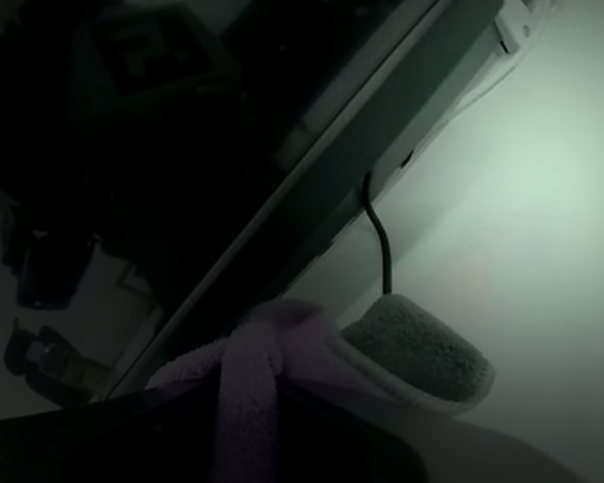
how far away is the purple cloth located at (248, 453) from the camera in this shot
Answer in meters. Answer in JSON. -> {"answer_m": 0.079}
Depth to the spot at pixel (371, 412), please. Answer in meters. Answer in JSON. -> {"answer_m": 0.074}
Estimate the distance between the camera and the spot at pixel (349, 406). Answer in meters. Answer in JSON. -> {"answer_m": 0.078}
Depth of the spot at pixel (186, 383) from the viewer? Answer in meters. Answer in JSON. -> {"answer_m": 0.088}
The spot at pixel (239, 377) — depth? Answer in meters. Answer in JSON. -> {"answer_m": 0.093}
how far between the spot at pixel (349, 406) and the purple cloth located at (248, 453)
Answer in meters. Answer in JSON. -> {"answer_m": 0.039}
